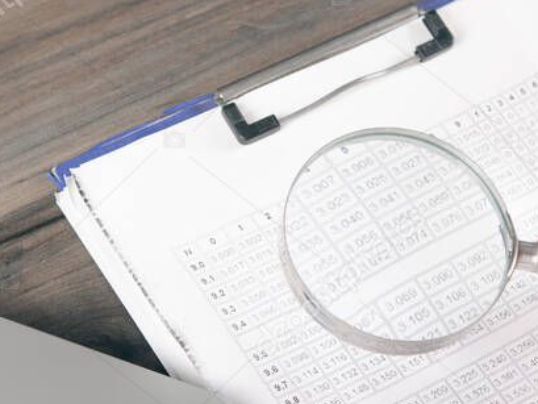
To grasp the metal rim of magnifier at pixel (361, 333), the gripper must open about 9 centimeters.
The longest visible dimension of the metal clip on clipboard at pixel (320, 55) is 10 centimeters.
